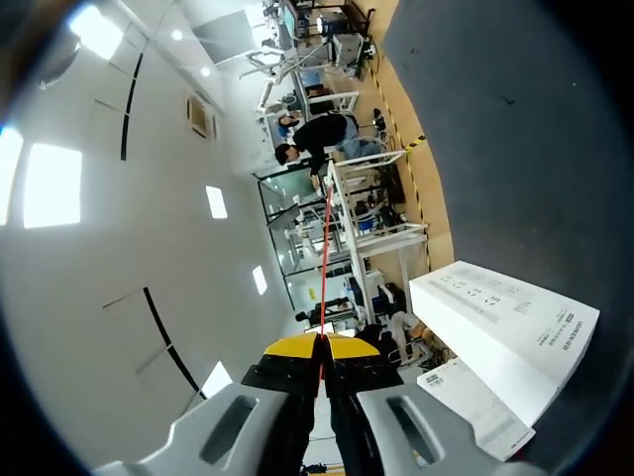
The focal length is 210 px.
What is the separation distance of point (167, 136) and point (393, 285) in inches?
164.18

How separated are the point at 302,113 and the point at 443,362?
370.7 cm

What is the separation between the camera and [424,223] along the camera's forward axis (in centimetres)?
183.3

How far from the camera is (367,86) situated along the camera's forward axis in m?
1.920

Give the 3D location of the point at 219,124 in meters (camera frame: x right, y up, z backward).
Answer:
(-2.354, 2.702, -3.795)

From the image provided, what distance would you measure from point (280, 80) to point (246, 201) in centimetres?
354.6

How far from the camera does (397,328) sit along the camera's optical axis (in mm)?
1695

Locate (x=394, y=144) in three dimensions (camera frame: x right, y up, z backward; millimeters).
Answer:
(747, 1017, -1898)

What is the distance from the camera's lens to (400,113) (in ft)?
5.048

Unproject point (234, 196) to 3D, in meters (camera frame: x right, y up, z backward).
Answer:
(-1.956, 1.019, -4.271)

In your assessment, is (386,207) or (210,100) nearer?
(386,207)

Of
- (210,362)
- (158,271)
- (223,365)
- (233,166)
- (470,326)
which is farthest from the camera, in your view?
(233,166)

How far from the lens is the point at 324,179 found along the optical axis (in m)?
1.962

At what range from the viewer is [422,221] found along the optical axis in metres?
1.864

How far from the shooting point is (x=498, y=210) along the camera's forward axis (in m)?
0.196

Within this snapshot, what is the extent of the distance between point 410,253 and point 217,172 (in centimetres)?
368.2

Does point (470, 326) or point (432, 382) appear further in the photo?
point (432, 382)

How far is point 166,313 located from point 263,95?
258.6 cm

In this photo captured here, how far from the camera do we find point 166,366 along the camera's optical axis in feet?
4.202

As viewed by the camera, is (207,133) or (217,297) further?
(207,133)

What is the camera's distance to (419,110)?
0.289 meters

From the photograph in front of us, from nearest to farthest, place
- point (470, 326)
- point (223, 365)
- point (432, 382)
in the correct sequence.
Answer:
point (470, 326), point (432, 382), point (223, 365)

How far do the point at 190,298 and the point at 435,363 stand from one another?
3.107 m
